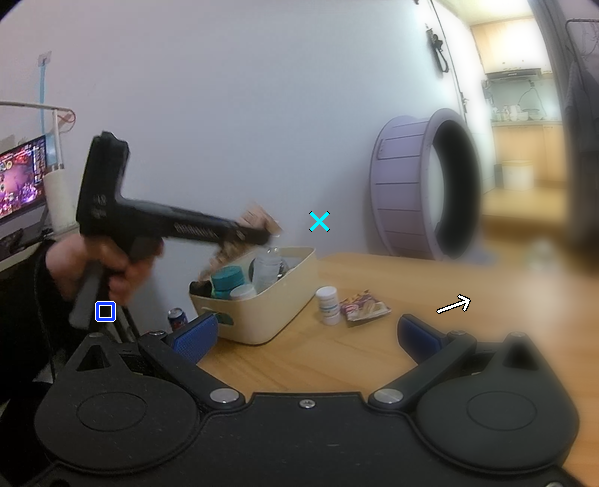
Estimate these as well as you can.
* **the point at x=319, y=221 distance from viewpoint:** 121.9 cm
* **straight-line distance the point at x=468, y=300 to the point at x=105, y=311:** 43.1 cm
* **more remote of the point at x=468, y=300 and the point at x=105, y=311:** the point at x=468, y=300
